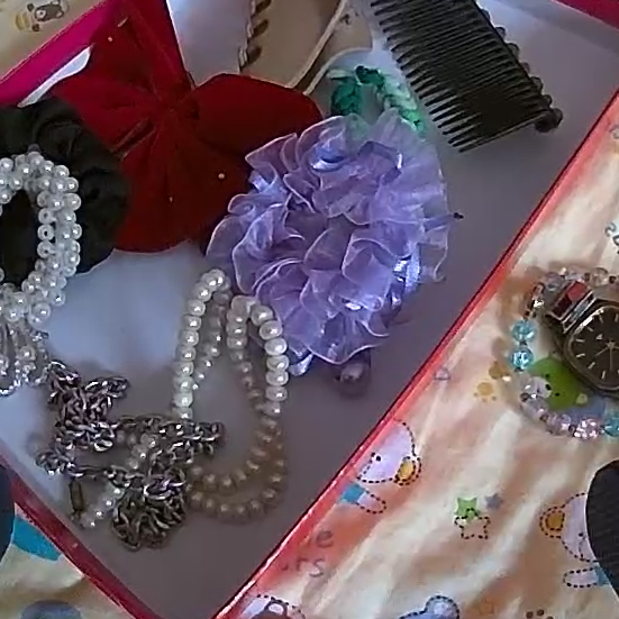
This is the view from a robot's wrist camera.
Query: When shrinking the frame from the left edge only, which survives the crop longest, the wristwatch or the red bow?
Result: the wristwatch
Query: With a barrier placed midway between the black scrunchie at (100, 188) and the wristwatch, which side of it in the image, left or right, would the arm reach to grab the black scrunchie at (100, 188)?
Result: left
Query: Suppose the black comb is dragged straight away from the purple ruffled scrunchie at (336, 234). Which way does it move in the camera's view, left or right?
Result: right
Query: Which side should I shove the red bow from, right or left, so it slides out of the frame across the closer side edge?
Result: right
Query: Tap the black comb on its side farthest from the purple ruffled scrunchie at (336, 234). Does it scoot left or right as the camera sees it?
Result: left
